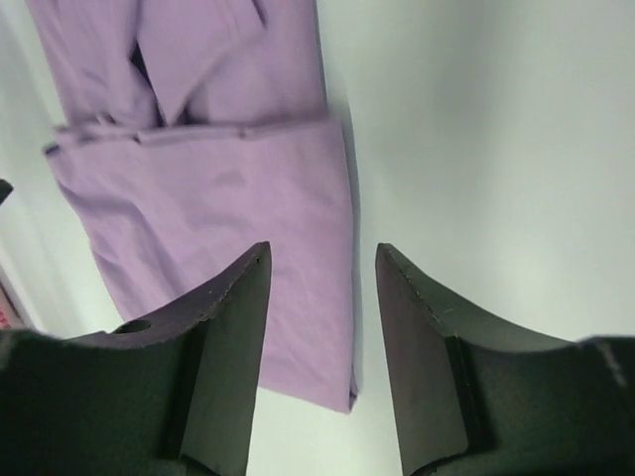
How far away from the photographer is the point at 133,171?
0.985ft

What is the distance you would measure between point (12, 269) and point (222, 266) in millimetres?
384

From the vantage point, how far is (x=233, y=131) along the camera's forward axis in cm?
23.6

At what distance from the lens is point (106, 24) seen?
0.858 ft

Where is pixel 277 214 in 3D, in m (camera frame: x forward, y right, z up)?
(0.253, -0.028, 0.015)

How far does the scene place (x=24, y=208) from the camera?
0.43 meters

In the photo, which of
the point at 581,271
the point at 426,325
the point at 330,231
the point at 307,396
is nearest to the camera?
the point at 426,325

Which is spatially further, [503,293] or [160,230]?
[160,230]

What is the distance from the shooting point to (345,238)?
0.23 m

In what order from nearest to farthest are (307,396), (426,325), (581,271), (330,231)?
(426,325) → (581,271) → (330,231) → (307,396)

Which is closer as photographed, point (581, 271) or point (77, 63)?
point (581, 271)

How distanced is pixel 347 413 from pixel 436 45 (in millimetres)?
249

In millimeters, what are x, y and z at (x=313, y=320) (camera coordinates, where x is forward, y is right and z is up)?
(270, -4, -59)

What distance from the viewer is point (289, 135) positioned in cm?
21.7

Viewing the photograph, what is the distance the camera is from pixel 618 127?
0.546 feet

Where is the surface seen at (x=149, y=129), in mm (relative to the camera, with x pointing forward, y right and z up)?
(271, -122, 77)

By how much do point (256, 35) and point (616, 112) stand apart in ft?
0.60

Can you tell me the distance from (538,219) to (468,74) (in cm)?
8.1

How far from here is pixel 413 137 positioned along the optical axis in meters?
0.21

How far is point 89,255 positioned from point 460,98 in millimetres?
381

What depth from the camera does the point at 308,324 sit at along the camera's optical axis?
0.895ft

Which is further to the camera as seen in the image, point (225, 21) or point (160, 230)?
point (160, 230)

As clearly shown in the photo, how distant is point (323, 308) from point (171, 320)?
0.20 meters
